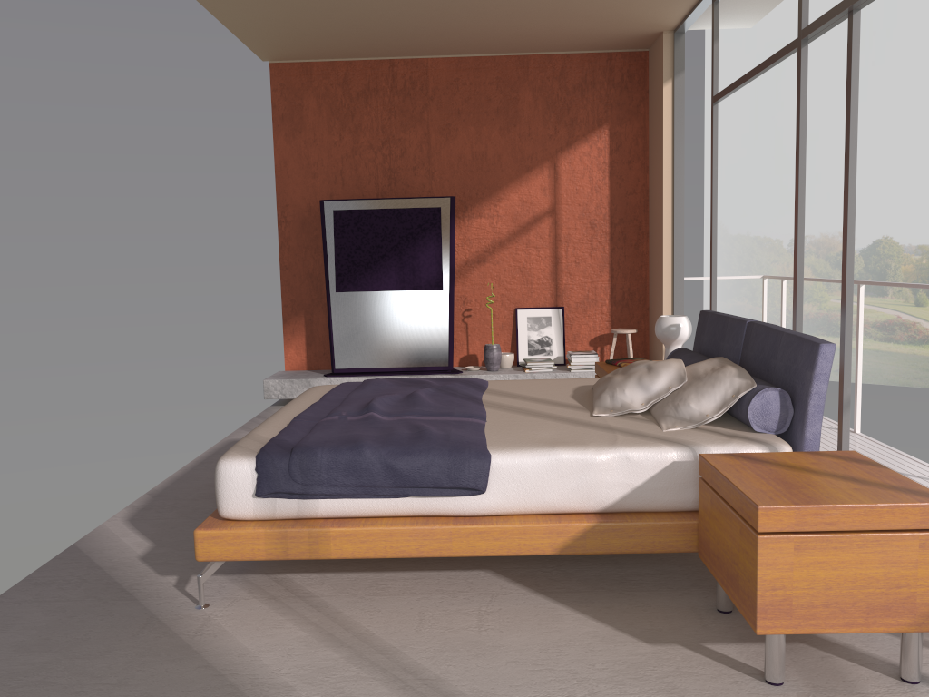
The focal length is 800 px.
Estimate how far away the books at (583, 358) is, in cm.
730.0
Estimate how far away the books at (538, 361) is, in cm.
733.8
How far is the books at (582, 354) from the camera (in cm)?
730.3
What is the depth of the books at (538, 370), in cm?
734.7
